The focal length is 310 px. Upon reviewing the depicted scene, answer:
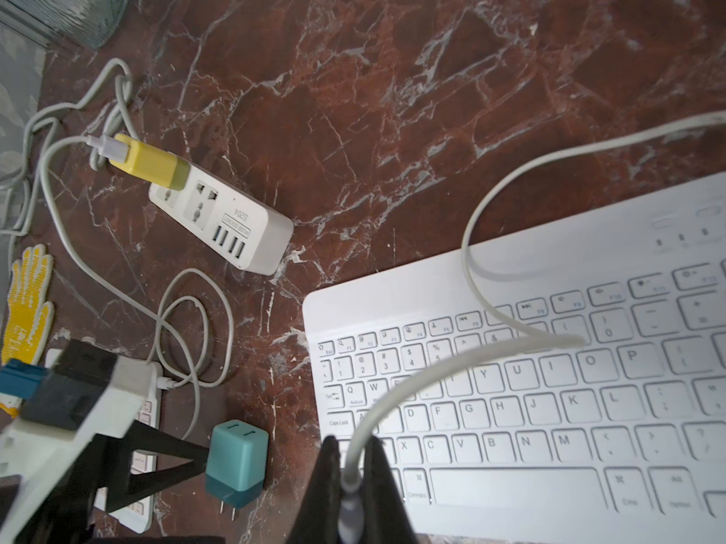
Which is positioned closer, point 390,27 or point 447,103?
point 447,103

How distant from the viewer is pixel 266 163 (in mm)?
274

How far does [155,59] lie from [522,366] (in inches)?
19.67

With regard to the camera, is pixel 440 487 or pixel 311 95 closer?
pixel 440 487

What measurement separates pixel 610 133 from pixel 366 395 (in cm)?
20.2

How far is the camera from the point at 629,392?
0.15 m

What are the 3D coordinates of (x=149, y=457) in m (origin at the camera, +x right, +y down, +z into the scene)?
(-0.210, 0.170, 0.289)

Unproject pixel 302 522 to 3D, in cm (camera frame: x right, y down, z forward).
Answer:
(-1.2, 4.8, 6.2)

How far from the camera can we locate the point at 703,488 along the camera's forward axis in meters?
0.14

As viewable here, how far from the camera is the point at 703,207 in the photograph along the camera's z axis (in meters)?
0.15

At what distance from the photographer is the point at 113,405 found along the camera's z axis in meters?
0.15

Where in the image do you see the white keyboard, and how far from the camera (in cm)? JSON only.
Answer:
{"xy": [584, 423], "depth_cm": 15.9}

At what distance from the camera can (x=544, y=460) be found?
163 mm

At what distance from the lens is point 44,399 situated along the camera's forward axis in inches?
5.49

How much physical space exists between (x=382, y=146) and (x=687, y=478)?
23.2 centimetres

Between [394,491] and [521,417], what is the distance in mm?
128

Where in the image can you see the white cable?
(555, 341)

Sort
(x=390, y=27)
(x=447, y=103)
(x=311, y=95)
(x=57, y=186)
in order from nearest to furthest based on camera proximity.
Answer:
(x=447, y=103) → (x=390, y=27) → (x=311, y=95) → (x=57, y=186)

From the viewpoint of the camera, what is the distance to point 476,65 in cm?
20.6
